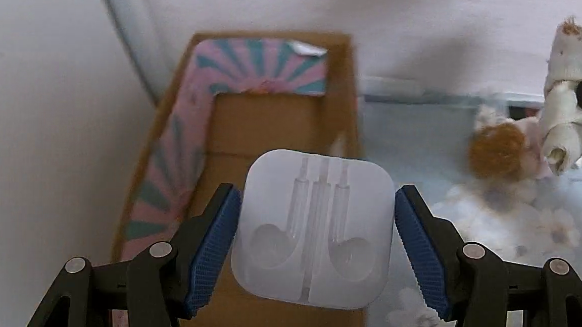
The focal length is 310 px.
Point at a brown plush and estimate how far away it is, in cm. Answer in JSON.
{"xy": [495, 151], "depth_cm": 33.1}
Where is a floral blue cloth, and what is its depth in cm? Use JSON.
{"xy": [537, 231], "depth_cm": 31.7}
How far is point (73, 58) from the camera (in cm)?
18.8
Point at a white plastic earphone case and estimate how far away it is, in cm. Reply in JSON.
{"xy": [313, 229], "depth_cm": 10.8}
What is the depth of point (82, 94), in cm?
20.6
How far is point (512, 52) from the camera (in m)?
0.299
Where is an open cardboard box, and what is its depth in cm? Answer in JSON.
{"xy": [262, 125], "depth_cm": 38.6}
